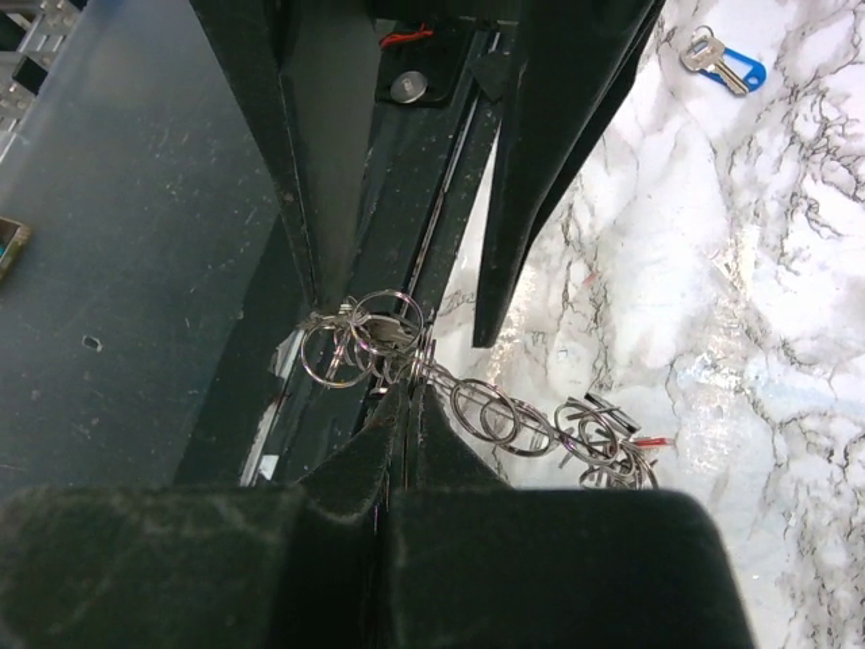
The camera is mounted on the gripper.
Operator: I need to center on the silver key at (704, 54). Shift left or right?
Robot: Going by the photo, right.
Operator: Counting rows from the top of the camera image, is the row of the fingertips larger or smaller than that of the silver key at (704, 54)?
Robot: The row number is larger for the fingertips.
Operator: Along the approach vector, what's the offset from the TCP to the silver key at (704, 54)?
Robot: 28.2 cm from the fingertips.
